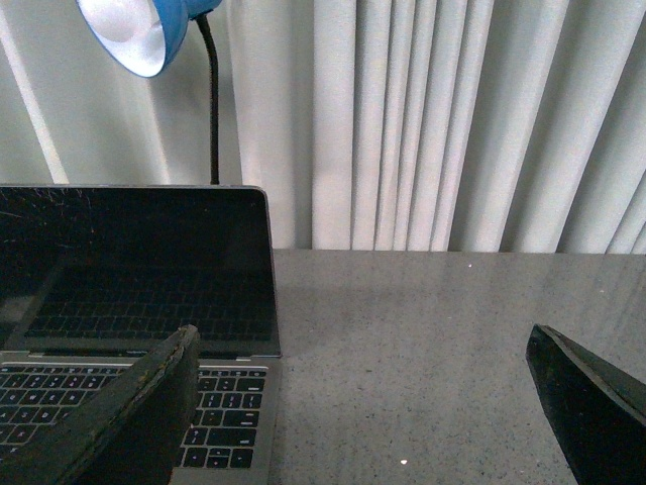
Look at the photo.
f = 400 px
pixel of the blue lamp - (x=136, y=30)
